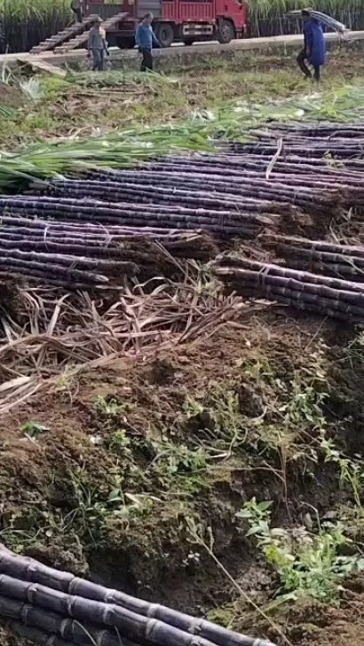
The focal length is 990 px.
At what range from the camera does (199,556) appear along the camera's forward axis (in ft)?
9.87

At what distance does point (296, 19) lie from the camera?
20.3 metres

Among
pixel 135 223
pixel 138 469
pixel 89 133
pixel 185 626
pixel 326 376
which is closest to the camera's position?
pixel 185 626

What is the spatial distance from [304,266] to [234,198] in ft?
3.04

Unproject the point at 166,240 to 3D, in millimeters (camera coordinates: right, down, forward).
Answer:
(-73, -386, 4648)

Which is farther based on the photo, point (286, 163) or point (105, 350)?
point (286, 163)

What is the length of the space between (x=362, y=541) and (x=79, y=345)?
147 centimetres

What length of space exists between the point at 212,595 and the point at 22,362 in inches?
50.6

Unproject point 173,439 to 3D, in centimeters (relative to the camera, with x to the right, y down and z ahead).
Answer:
(-3, 40, 336)

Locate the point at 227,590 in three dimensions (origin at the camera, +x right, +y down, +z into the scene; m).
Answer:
(0.14, 0.81, 3.00)

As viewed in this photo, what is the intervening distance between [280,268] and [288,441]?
1081mm

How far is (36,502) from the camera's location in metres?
2.97

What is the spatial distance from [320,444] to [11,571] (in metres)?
1.47

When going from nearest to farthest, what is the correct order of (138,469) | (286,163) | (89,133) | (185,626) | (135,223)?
(185,626), (138,469), (135,223), (286,163), (89,133)

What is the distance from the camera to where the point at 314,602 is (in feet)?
8.29

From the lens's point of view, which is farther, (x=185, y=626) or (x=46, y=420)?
(x=46, y=420)

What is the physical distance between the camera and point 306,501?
133 inches

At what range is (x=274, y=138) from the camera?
706 centimetres

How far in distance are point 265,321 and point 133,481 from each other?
3.93 feet

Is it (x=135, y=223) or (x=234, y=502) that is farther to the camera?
(x=135, y=223)

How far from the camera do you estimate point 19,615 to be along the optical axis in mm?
2348

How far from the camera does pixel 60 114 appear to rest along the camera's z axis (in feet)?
32.1

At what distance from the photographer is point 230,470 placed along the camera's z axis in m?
3.24
